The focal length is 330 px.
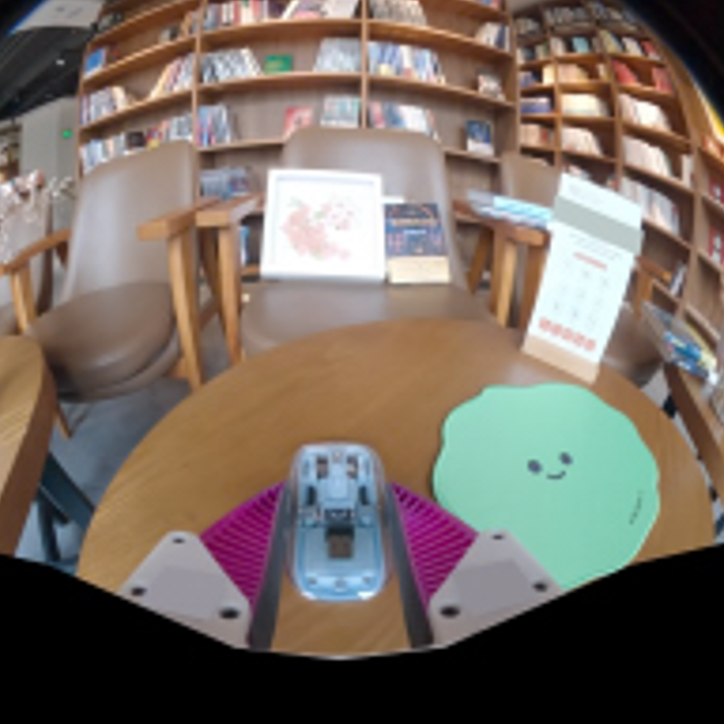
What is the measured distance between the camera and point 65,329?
52.2cm

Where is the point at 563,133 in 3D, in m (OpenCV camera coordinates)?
(1.830, -1.985, 1.906)

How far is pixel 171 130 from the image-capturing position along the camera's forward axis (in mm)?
1201

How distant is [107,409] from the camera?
35.87 inches

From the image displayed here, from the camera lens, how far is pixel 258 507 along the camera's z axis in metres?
0.117

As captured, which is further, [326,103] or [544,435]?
[326,103]

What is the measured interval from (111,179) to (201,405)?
93.7cm

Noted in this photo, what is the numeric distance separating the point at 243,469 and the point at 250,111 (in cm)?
200.7

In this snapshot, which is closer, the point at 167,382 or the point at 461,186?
the point at 167,382

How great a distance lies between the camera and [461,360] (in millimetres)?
347

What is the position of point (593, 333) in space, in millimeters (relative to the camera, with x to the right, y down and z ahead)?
(276, -33, 318)

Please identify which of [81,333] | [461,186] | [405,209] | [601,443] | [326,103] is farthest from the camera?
[461,186]

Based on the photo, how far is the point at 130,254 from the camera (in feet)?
2.404

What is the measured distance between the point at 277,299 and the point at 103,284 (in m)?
0.592

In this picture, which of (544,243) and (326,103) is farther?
(326,103)

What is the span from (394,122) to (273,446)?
1718 millimetres

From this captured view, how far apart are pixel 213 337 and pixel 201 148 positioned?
1.035 meters

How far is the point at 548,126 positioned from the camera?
222.2cm

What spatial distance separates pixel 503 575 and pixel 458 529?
0.032 m

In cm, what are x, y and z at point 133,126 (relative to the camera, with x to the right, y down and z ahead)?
(-136.4, -146.2, 122.0)

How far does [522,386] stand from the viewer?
0.314m

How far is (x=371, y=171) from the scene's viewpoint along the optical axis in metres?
0.792

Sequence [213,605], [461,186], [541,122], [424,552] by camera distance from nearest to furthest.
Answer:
1. [213,605]
2. [424,552]
3. [461,186]
4. [541,122]
